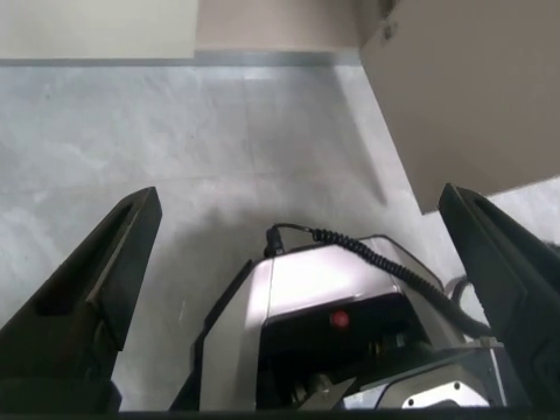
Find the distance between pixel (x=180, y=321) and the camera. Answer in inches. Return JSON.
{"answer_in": 32}
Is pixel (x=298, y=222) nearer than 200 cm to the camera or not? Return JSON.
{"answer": true}
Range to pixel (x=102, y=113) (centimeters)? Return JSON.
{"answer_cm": 83}
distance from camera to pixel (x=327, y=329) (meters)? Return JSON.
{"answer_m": 0.62}
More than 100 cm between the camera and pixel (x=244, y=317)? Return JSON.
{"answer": false}
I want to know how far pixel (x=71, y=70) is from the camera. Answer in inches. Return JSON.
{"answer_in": 32}
